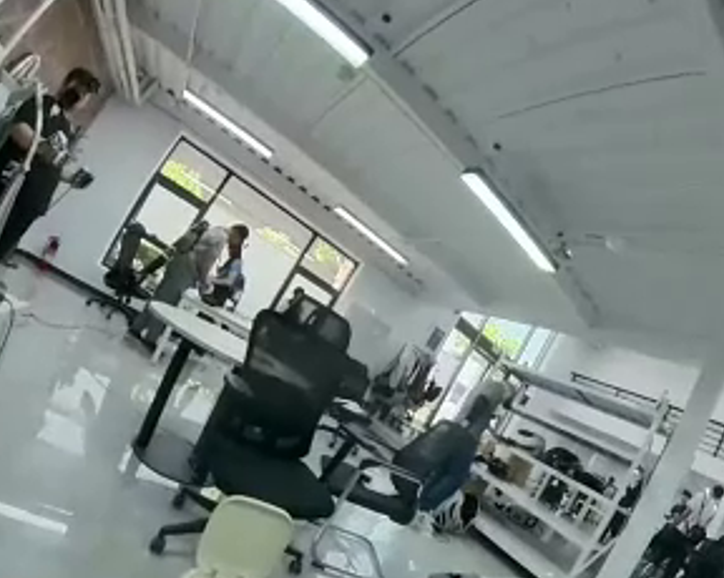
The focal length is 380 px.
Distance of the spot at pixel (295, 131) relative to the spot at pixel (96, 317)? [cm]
Roughly 298 cm in a straight line.

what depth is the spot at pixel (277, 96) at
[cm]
Depth: 397 cm.

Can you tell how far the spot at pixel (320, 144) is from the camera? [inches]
172 in or so.

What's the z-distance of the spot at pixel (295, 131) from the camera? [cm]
Looks like 426 cm.

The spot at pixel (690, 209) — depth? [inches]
I'd estimate 76 in.

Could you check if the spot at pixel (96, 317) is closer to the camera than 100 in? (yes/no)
No

